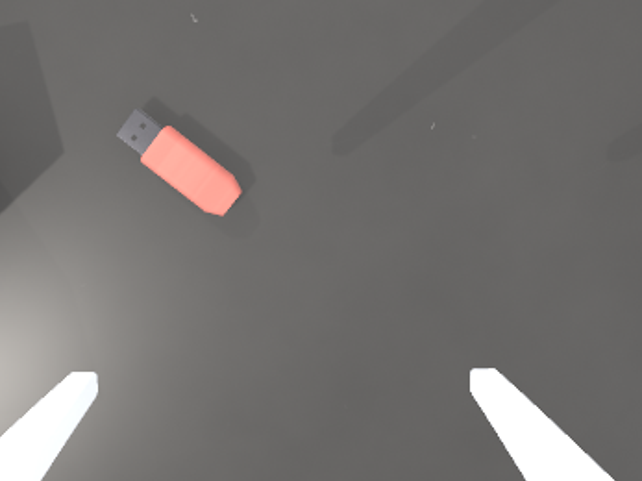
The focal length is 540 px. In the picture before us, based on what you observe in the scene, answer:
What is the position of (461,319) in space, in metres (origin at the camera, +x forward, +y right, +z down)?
(0.212, 0.053, 0.030)

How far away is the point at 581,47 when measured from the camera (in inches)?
7.40

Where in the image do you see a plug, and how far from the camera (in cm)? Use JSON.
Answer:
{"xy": [180, 163], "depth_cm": 18.5}

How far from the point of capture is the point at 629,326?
0.703ft

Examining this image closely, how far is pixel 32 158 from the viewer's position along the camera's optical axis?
7.57 inches

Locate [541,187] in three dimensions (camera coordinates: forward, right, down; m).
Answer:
(0.200, 0.080, -0.019)

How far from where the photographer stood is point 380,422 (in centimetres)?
22.2

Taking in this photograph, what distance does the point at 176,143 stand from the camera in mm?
184

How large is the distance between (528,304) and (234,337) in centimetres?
11.3

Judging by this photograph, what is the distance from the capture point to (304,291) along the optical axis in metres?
0.208

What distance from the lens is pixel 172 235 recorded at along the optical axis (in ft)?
0.659

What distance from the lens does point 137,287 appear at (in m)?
0.206
